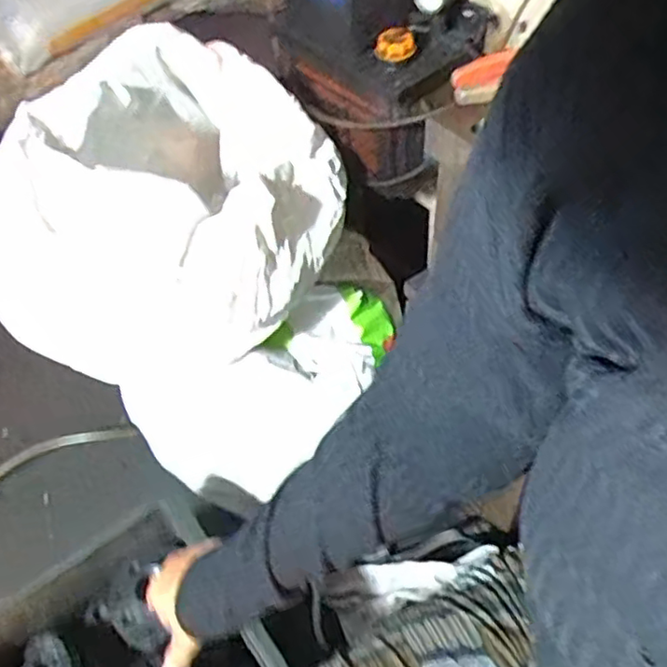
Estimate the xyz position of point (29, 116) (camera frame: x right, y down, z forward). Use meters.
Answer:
(-0.281, -0.201, 0.602)

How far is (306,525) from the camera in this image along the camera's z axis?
0.440m

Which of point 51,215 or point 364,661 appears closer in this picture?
point 364,661

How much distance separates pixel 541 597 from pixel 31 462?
2.881 ft

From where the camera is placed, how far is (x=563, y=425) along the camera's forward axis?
0.233 meters

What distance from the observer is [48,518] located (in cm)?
97.7

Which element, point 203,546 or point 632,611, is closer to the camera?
point 632,611

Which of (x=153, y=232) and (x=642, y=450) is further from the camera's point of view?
(x=153, y=232)

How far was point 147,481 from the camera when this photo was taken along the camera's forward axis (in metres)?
1.035

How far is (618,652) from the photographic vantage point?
0.716ft

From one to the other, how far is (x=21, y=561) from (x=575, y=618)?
0.946m

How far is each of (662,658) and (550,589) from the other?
0.052m

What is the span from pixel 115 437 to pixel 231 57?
589 millimetres

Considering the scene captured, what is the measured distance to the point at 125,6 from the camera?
211.5cm

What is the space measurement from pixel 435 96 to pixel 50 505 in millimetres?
794

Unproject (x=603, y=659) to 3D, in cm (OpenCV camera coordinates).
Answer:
(9.5, 11.5, 22.6)

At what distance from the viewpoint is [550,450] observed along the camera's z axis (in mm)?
250

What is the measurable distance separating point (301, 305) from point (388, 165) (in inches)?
7.59

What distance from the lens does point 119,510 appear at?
1.024 metres

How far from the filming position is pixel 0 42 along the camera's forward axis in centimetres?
204.2

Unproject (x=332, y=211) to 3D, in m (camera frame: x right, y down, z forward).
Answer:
(-0.001, -0.136, 0.727)

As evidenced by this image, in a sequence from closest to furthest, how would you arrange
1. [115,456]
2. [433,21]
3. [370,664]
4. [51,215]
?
[370,664] → [51,215] → [433,21] → [115,456]

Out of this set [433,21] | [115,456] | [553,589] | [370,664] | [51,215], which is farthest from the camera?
[115,456]
